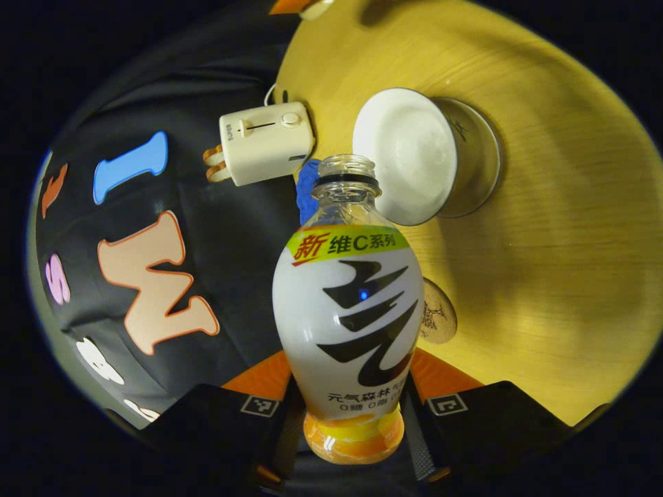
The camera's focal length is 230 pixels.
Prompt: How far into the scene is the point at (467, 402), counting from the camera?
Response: 0.054 metres

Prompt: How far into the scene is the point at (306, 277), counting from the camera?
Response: 0.078 metres

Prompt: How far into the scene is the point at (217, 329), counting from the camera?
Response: 0.558 metres

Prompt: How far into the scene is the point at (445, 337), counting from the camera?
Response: 0.239 metres

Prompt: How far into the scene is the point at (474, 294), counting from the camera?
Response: 0.181 metres

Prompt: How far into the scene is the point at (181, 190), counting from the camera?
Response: 0.515 metres

